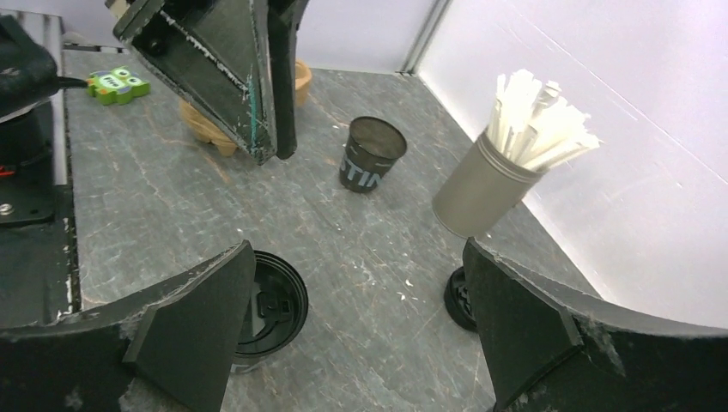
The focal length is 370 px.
From where this photo was taken, how far away is the spot at <18, 167>? In centimetres, please. Answer in a sentence.
=> The distance from the camera to the spot at <18, 167> comes out to 39.0 centimeters.
how far the spot at <666, 226> from the spot at <226, 27>
In centimetres, please. Answer in a sentence.
=> A straight line from the spot at <666, 226> to the spot at <226, 27> would be 67.5 centimeters long.
how far the spot at <191, 336> from the spot at <18, 167>
In centimetres, please. Answer in a sentence.
=> A straight line from the spot at <191, 336> to the spot at <18, 167> would be 44.3 centimeters long.
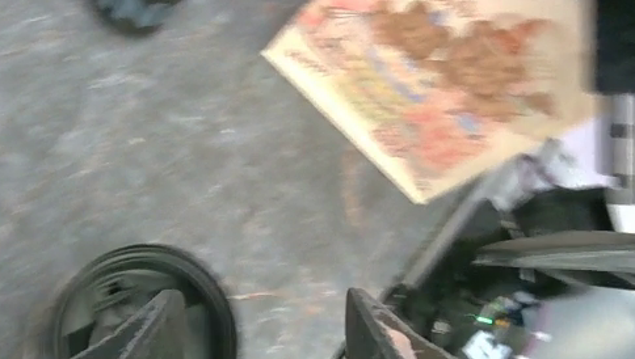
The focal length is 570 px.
From where this photo was taken, how far away is the spot at <221, 91>? In centimetres, please. Answer in a sentence.
=> The distance from the camera to the spot at <221, 91> comes out to 47.7 centimeters.
how far the spot at <248, 127> from the spot at <221, 91>
In centimetres, please. Answer in a sentence.
=> A straight line from the spot at <248, 127> to the spot at <221, 91> would be 3.8 centimeters long.
how far the spot at <235, 68> from the spot at <84, 156>
In centimetres, please. Answer in a sentence.
=> A straight line from the spot at <235, 68> to the spot at <84, 156> would be 16.5 centimeters long.
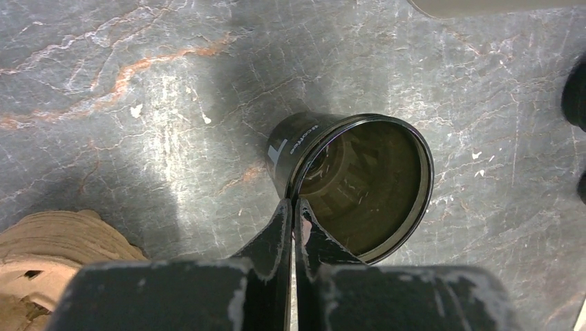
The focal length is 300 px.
From where this photo was taken, how far away is the spot at <488, 161>? In centimetres, please. Answer in a sentence.
=> The distance from the camera to the spot at <488, 161> comes out to 31.6 centimeters.
how far the spot at <402, 254> from the spot at <221, 102>
In centimetres, please. Answer in a sentence.
=> A straight line from the spot at <402, 254> to the spot at <221, 102> would be 25.3 centimeters long.
how far the spot at <1, 234> from the spot at <488, 161>
In centimetres, please. Answer in a sentence.
=> A straight line from the spot at <1, 234> to the spot at <488, 161> would be 40.1 centimeters long.
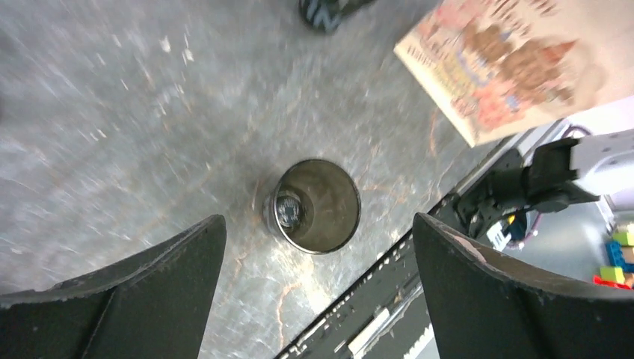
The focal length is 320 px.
From where this photo was taken, how far away is the spot at <394, 191>? In centimetres, please. Answer in a sentence.
=> The distance from the camera to the spot at <394, 191> comes out to 45.6 centimeters.
how far the spot at <394, 191> from the spot at <518, 290>
In centimetres, please. Answer in a sentence.
=> A straight line from the spot at <394, 191> to the spot at <518, 290> would be 39.1 centimeters long.
how far the spot at <117, 270> from the spot at <487, 37>
In centimetres, please. Answer in a sentence.
=> A straight line from the spot at <117, 270> to the spot at <487, 37> would be 46.0 centimeters long.
